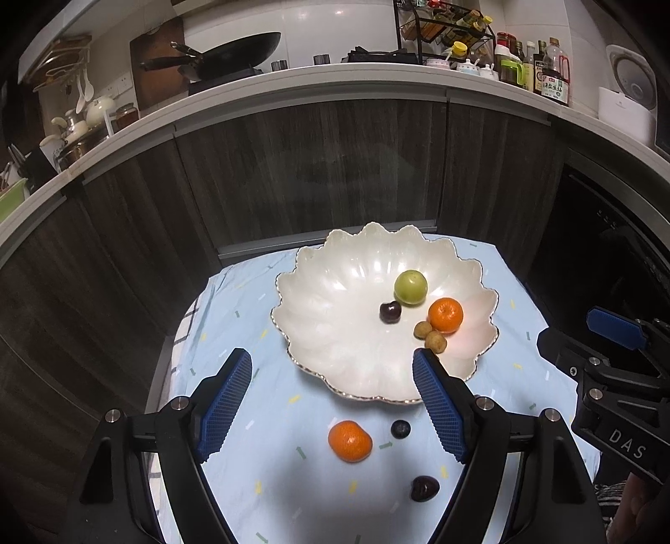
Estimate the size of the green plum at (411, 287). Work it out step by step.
Actual span ≈ 4.9 cm
Edges: (411, 269), (411, 305)
Span in the image = 305 − 269 = 36 px
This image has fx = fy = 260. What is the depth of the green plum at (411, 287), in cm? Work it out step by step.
Depth = focal length × actual span / span in the image = 260 × 4.9 / 36 = 35.4 cm
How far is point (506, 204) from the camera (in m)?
0.587
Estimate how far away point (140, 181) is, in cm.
45.7
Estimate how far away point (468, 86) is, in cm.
35.8
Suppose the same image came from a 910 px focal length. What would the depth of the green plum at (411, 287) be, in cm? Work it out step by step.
Depth = focal length × actual span / span in the image = 910 × 4.9 / 36 = 123.9 cm
